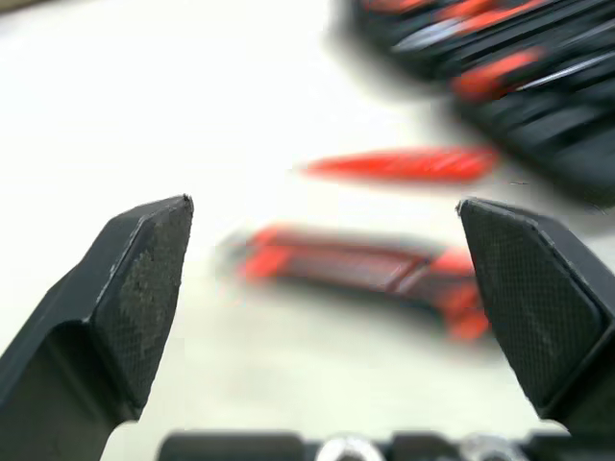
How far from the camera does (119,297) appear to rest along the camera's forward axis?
0.198ft

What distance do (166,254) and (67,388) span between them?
30mm

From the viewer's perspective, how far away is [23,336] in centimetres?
5.4

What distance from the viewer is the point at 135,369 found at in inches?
2.56

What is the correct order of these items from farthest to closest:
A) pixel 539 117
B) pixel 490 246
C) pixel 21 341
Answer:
pixel 539 117
pixel 490 246
pixel 21 341

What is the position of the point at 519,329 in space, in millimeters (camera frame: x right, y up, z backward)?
(41, -19, -73)

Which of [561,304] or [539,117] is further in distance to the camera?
[539,117]

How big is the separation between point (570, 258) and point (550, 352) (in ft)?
0.06

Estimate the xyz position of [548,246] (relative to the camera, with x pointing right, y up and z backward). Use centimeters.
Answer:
(4.2, -0.3, -6.6)

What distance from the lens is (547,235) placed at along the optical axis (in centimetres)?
6.8

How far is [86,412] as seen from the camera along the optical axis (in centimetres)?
5.9

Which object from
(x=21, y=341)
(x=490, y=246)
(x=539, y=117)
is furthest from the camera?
(x=539, y=117)

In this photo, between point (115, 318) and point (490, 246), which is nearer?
point (115, 318)

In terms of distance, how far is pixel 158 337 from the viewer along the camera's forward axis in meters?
0.07

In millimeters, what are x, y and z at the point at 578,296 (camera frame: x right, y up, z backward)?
(42, -10, -59)

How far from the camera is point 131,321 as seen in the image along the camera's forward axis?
0.06 metres

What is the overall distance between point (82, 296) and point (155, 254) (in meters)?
0.02

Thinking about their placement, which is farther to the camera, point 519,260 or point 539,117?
point 539,117

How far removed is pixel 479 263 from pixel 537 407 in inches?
1.30

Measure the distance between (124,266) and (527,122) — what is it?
0.699 ft

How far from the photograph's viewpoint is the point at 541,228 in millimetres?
70

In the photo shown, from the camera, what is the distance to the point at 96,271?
6.0cm
